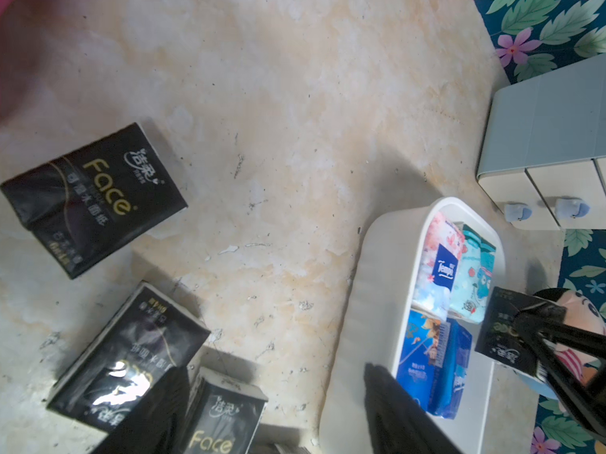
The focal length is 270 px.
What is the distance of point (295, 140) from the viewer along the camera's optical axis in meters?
0.21

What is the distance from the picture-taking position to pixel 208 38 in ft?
0.56

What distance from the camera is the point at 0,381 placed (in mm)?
113

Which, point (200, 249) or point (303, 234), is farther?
point (303, 234)

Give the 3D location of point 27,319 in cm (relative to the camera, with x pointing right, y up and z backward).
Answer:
(-13.4, -4.2, -11.9)

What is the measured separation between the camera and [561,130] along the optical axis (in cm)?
33.5

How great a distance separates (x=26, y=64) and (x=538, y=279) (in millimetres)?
772

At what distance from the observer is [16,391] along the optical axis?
0.12 meters

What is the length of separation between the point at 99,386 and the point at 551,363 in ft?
0.96

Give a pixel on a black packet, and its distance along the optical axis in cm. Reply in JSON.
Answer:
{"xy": [224, 417], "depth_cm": 15.3}

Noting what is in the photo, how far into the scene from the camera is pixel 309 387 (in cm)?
22.3

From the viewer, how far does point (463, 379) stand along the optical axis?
0.802ft

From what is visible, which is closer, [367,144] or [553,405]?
[367,144]

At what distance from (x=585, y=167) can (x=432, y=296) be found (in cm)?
25.9

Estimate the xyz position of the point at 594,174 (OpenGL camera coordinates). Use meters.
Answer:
(0.321, 0.054, -0.322)

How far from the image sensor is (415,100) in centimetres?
30.9

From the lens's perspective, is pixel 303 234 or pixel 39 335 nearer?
pixel 39 335

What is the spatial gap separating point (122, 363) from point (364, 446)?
0.519 ft
